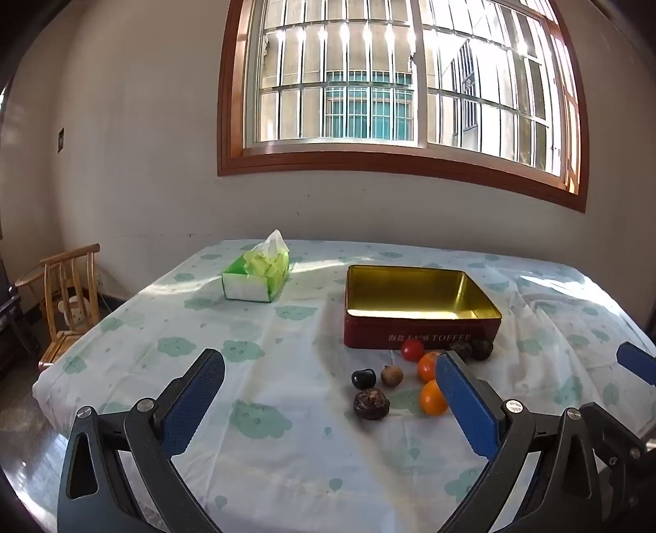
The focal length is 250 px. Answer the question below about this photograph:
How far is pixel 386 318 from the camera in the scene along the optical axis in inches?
12.06

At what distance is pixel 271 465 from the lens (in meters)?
0.17

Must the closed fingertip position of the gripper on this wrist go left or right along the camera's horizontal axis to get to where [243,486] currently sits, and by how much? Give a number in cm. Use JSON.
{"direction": "left", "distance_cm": 7.3}

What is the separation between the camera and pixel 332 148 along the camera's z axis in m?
0.79

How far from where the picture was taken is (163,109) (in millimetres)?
774

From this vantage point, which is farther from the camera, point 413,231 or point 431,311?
point 413,231

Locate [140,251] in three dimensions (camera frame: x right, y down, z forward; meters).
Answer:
(-1.056, -0.145, 1.114)

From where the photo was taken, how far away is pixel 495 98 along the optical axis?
27.94 inches

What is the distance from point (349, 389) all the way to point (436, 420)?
103 mm

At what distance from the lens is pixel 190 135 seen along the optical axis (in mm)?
816

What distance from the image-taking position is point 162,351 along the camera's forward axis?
0.987 ft

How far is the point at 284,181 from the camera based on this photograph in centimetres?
84.0

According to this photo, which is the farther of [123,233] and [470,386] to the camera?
[123,233]

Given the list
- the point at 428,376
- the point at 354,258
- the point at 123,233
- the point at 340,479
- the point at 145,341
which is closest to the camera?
the point at 340,479

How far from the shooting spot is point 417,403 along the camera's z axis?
23.9 centimetres

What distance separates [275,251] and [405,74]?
936 mm

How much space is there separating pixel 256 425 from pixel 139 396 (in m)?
0.16

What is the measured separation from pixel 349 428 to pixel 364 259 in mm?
462

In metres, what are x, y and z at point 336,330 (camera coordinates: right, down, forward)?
(0.011, 0.077, 0.363)

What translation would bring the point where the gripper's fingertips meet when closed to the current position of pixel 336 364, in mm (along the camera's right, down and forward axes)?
(10, 73, 169)

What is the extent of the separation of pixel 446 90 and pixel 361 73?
0.37 m

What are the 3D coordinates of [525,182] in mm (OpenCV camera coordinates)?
(704, -343, 656)

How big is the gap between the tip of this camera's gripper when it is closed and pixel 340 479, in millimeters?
141

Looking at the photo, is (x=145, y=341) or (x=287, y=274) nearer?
(x=145, y=341)

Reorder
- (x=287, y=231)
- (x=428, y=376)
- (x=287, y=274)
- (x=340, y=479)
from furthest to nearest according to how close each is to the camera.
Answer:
(x=287, y=231) > (x=287, y=274) > (x=428, y=376) > (x=340, y=479)

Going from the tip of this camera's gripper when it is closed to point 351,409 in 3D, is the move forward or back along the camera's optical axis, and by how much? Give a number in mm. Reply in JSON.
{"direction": "forward", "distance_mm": 104}

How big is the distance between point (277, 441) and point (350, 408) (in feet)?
0.27
